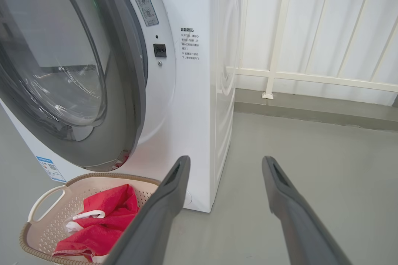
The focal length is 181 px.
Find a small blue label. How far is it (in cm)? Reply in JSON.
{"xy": [50, 169], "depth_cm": 61.4}
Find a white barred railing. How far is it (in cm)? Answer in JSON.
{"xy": [316, 80], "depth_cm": 112.7}
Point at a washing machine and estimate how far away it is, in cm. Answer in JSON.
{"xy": [194, 109], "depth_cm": 36.5}
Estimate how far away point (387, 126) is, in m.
1.044
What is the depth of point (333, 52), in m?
1.079
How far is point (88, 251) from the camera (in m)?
0.385
